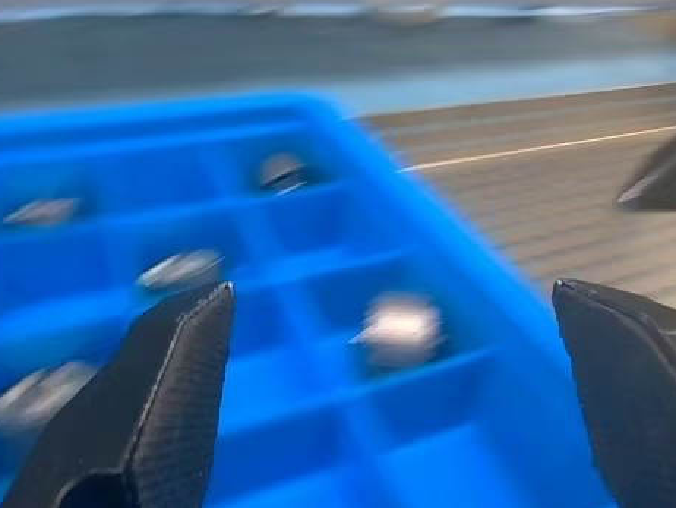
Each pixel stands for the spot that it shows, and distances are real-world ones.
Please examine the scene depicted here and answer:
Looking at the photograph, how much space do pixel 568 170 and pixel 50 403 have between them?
349 millimetres

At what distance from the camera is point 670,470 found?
6.9 cm

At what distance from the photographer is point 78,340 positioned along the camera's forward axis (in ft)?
0.601

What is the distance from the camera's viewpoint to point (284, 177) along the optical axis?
0.274m

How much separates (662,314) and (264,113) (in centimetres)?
24.1

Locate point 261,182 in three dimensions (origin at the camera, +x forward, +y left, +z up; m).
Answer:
(0.278, 0.037, 0.035)

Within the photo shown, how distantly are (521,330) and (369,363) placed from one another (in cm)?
5.2

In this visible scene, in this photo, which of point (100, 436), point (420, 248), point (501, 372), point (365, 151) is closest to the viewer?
point (100, 436)

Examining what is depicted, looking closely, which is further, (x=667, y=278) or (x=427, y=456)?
(x=667, y=278)

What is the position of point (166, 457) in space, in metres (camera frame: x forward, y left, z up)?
(0.069, 0.021, -0.025)

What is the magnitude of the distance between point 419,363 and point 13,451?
12.4 cm

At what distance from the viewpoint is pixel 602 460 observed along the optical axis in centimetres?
8.5

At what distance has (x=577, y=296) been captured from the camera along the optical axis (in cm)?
9.6

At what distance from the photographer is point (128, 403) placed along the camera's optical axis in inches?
2.58

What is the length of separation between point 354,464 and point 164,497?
9.8 centimetres

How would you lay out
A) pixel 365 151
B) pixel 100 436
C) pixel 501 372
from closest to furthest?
pixel 100 436
pixel 501 372
pixel 365 151

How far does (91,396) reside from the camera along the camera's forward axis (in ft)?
0.220

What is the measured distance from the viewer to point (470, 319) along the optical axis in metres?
0.186

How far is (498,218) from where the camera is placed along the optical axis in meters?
0.336

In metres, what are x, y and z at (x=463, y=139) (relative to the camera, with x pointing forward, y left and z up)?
(0.381, -0.084, 0.076)

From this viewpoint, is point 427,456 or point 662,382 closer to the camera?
point 662,382

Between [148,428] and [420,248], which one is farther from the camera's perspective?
[420,248]

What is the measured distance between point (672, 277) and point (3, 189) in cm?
33.3
